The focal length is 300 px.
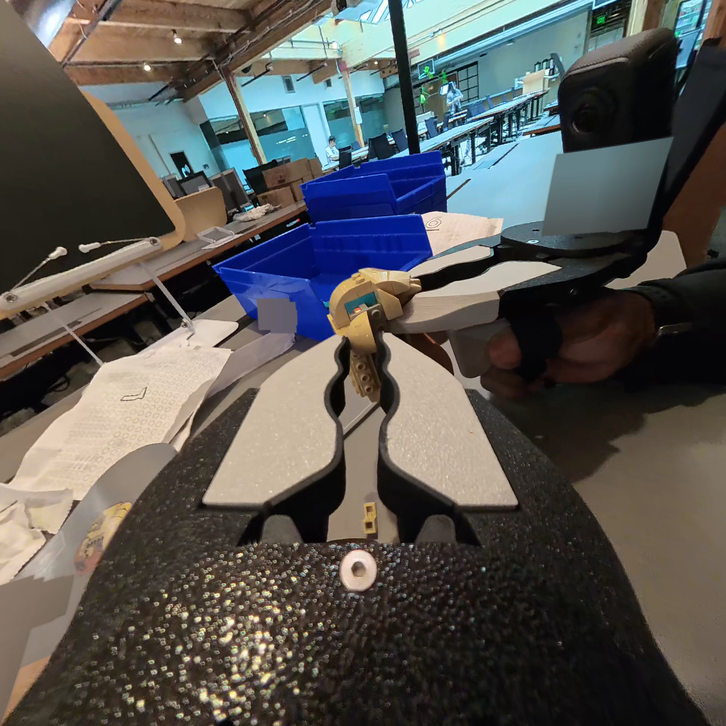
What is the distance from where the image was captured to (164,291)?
21.11 inches

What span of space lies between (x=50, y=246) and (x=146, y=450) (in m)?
0.370

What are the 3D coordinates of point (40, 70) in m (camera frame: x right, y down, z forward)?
(-0.448, -0.406, 0.423)

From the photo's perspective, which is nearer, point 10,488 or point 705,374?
point 705,374

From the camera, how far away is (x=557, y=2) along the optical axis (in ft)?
14.858

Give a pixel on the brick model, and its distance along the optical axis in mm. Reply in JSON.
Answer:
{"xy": [365, 302], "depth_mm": 151}

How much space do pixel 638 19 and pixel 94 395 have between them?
6.557 m

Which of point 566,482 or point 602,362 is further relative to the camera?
point 602,362

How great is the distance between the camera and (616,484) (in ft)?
0.614

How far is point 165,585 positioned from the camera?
50mm

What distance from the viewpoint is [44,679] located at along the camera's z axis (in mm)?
41

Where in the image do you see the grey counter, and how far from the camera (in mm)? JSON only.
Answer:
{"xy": [628, 452], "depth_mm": 201}

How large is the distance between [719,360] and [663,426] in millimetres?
53

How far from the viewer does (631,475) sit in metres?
0.189

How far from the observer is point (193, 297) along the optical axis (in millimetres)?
1845

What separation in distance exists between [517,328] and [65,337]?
174.0 cm

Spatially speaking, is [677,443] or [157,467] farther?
[157,467]

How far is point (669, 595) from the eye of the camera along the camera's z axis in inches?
5.67

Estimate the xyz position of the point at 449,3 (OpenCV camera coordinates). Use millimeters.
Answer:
(1358, -5630, 4767)
